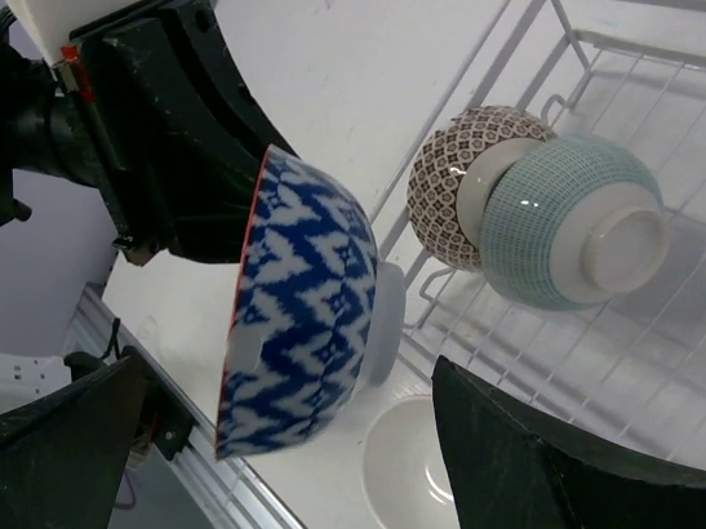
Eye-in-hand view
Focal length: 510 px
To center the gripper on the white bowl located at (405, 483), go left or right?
right

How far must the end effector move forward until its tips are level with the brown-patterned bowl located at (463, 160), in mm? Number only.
192

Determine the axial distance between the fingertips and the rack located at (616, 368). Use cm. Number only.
11.7

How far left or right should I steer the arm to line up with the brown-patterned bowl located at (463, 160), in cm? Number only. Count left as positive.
-10.4

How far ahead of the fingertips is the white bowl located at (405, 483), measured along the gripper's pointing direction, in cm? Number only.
7.6

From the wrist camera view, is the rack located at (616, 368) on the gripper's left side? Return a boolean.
false

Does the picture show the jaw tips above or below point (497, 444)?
above

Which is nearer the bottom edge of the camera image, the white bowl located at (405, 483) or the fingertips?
the white bowl located at (405, 483)

